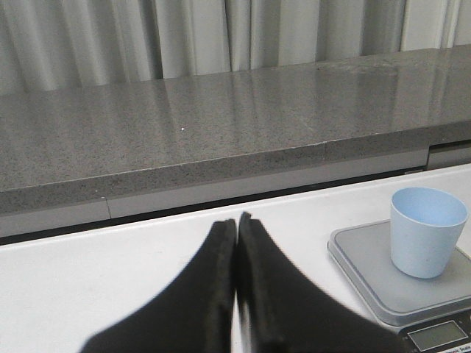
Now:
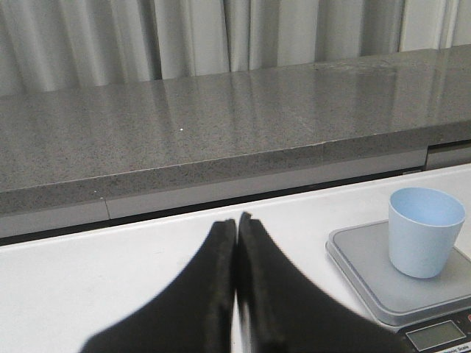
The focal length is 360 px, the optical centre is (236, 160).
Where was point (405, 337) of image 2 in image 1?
[406, 337]
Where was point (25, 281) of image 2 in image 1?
[26, 280]
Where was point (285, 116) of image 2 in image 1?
[287, 116]
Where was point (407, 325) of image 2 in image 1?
[409, 325]
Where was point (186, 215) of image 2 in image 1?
[187, 214]
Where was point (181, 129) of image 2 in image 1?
[182, 129]
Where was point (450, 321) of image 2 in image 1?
[452, 321]
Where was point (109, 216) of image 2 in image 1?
[110, 215]
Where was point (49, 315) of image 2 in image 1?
[50, 315]
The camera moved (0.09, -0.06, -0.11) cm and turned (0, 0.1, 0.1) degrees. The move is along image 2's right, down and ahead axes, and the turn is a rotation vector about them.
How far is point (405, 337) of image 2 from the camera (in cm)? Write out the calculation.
Same point in image 1: (406, 337)
Lens distortion: small
With the camera's turn undone = (406, 337) rotated by (0, -0.1, -0.1) degrees = (406, 337)
Disparity in x = 406 - 405 = 1 px, too small to triangulate
Estimated depth: about 36.0 cm
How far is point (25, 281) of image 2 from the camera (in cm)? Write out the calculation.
Same point in image 1: (26, 280)
Lens distortion: small
With the camera's turn undone = (26, 280) rotated by (0, -0.1, -0.1) degrees = (25, 280)
Disparity in y = 280 - 281 = -1 px, too small to triangulate
Estimated depth: about 50.1 cm
